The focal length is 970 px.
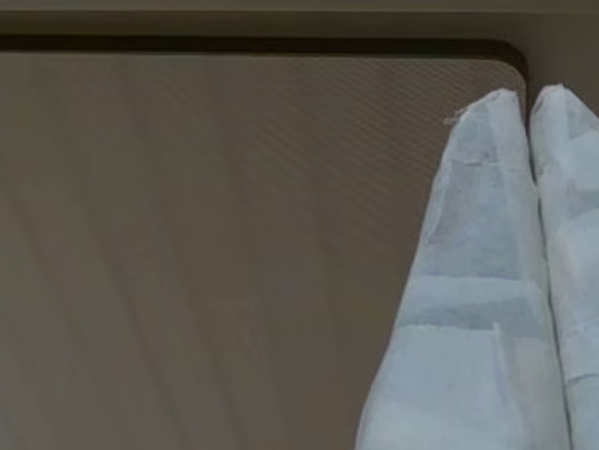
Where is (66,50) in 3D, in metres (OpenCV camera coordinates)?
(-0.113, -0.087, 0.500)

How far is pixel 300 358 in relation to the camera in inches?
25.86

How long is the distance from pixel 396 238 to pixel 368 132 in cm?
8.1

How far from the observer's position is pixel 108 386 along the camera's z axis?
72.1cm

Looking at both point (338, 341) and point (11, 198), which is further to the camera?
point (338, 341)

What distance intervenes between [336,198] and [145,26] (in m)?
0.14

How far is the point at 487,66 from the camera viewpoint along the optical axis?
0.46 metres

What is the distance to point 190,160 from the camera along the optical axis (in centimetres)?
53.8

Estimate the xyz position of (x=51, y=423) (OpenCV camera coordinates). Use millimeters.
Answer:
(-182, 148, 772)

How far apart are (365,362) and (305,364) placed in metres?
0.04

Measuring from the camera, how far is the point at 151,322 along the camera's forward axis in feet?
2.15

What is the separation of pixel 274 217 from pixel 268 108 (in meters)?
0.08

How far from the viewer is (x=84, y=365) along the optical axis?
70.6 cm

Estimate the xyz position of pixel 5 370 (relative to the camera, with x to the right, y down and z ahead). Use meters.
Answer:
(-0.202, 0.101, 0.725)

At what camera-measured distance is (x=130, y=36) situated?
49.9 centimetres

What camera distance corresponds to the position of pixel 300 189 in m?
0.54

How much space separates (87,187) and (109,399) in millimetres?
222

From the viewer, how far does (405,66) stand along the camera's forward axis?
1.533ft

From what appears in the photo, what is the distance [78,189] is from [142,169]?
0.147 ft
